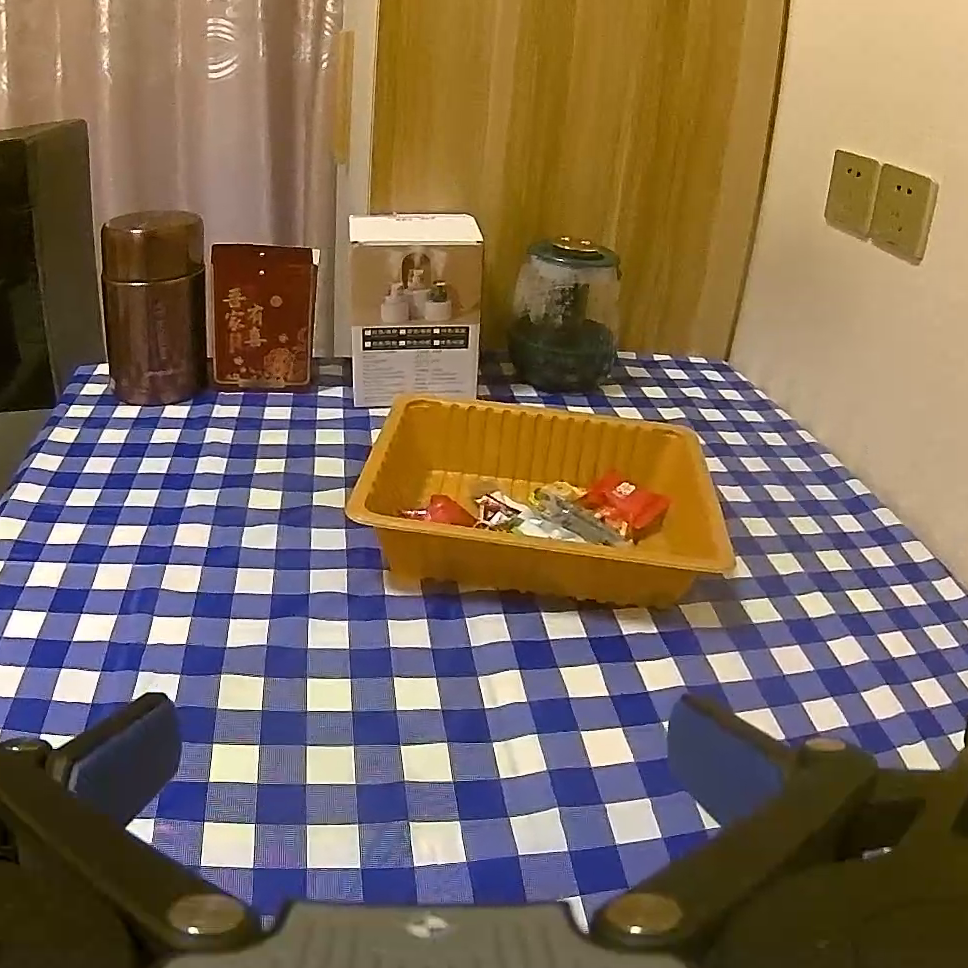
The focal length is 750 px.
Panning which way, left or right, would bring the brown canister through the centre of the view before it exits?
left
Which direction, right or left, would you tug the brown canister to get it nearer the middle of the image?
right
